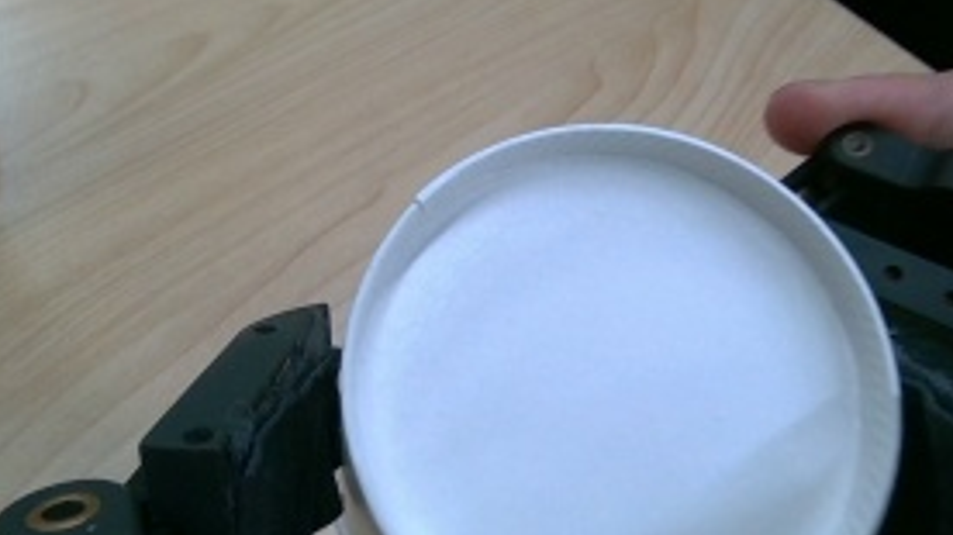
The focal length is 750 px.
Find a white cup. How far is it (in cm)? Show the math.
Pixel: (623, 381)
Edge pixels: (342, 397), (895, 409)
Size in the image = sqrt((895 - 342)^2 + (409 - 397)^2) = 553 px
True size ≈ 6.2 cm
Depth = focal length * true size / size in the image = 750 * 6.2 / 553 = 8.4 cm
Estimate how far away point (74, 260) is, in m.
0.214
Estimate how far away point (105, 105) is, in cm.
24.7
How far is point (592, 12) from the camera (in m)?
0.363
